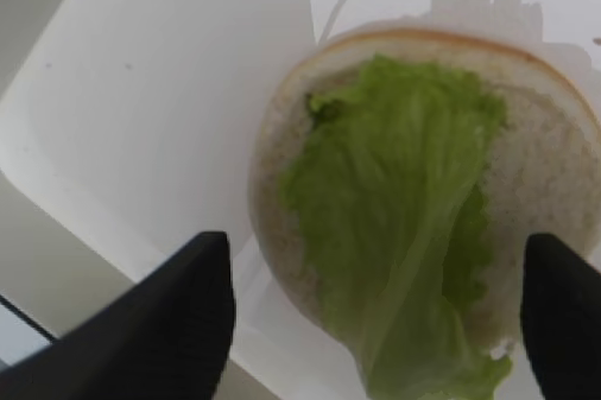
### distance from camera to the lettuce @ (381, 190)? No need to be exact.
Its depth is about 5 inches.

